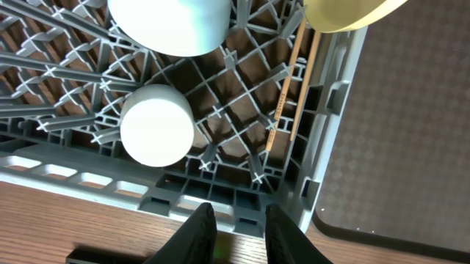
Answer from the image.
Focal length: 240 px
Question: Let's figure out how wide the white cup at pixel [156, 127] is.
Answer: 5.7 cm.

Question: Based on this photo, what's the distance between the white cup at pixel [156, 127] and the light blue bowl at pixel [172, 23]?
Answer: 8.7 cm.

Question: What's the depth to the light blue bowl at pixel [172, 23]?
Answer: 19.6 cm.

